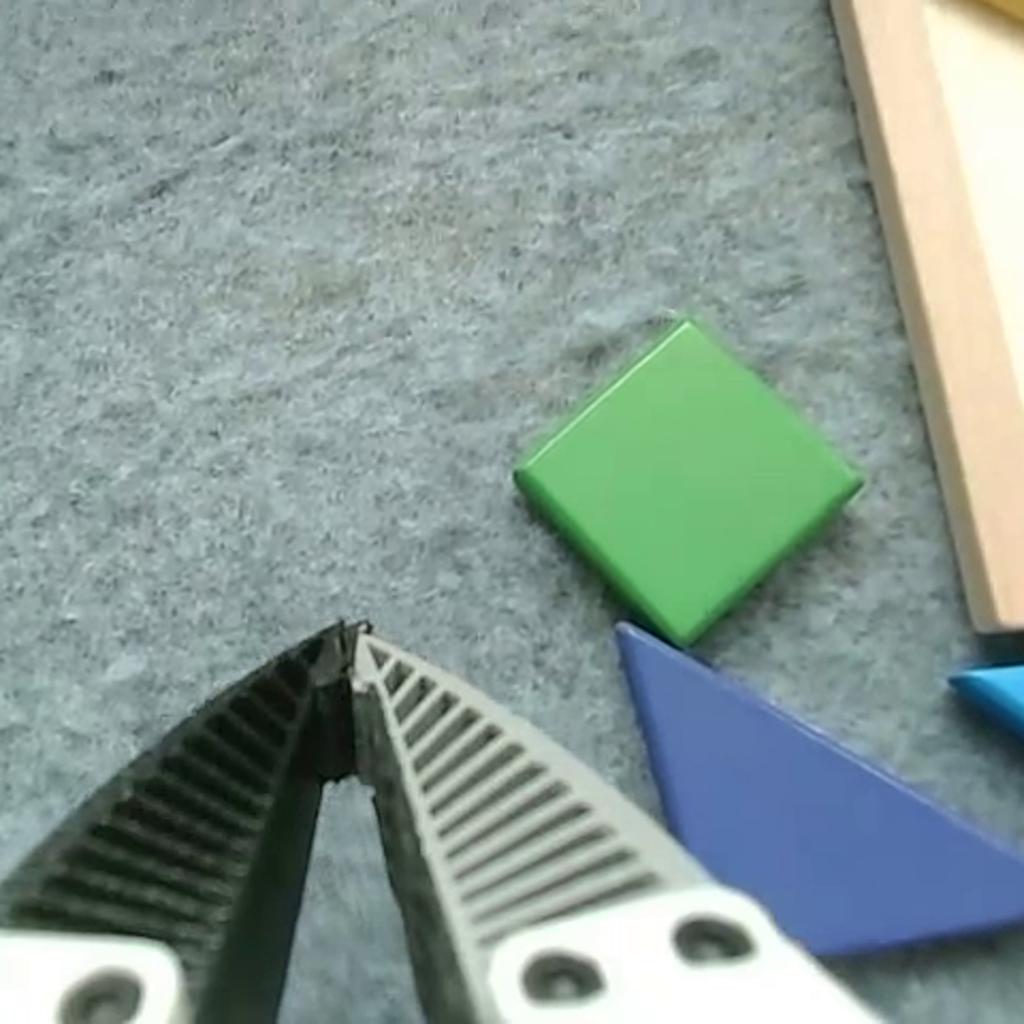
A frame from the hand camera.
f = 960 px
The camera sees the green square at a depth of 0.136 meters.
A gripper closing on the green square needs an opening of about 0.036 meters.
